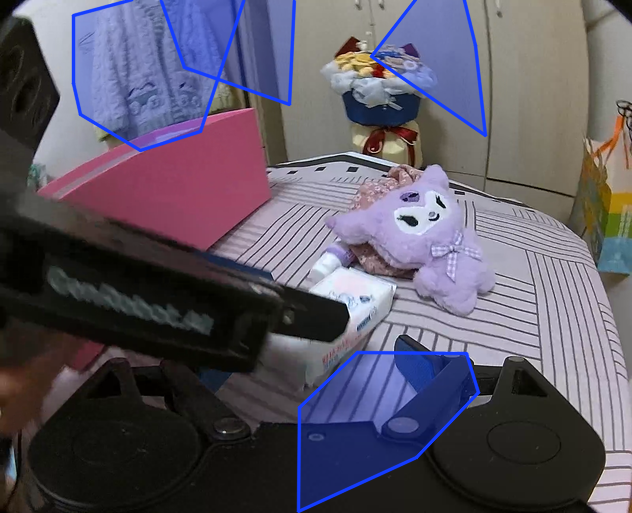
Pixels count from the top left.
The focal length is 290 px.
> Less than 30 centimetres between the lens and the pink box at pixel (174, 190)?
yes
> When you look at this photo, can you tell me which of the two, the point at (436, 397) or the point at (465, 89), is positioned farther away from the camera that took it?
point at (465, 89)
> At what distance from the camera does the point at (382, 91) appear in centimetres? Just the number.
54.9
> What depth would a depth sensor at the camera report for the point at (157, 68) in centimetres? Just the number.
74.2
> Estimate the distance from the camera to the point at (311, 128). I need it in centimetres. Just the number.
94.0
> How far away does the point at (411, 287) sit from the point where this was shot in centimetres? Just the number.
20.5
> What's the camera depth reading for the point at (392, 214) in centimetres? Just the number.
19.1
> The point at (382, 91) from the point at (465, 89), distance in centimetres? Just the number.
34.8
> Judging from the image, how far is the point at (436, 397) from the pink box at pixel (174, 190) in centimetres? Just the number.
23.2
